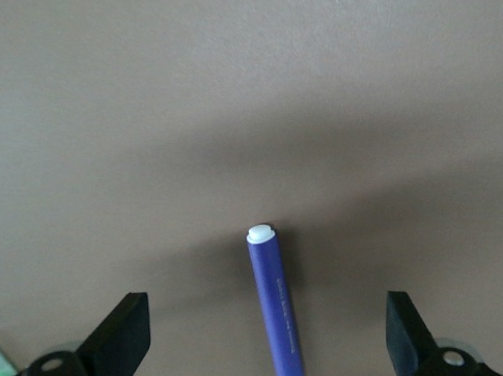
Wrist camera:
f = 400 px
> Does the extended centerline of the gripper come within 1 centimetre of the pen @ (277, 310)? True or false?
false
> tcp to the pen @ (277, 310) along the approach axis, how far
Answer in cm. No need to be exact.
about 4 centimetres
